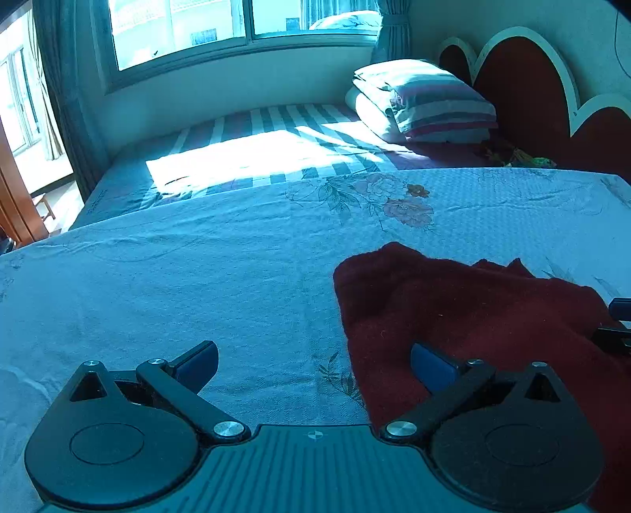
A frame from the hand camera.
1. What's the depth of the spot at <459, 399> in this frame?
A. 15 centimeters
B. 10 centimeters
C. 7 centimeters
C
2. Seen from the camera, which is farther off, the spot at <508, 113> or the spot at <367, 227>?
A. the spot at <508, 113>
B. the spot at <367, 227>
A
3. Please compare the spot at <458, 388> and the spot at <389, 38> and say which is nearer to the camera.
A. the spot at <458, 388>
B. the spot at <389, 38>
A
4. Work out how far the spot at <426, 100> is from the camera's viewpoint.
A. 156 centimeters
B. 92 centimeters
B
5. What's the 3D distance the spot at <367, 227> to the spot at <389, 38>?
A. 109 centimeters
B. 74 centimeters
C. 160 centimeters
C
6. Kindly provide the distance between the spot at <458, 388> and the spot at <426, 100>.
A. 248 centimeters
B. 115 centimeters
B
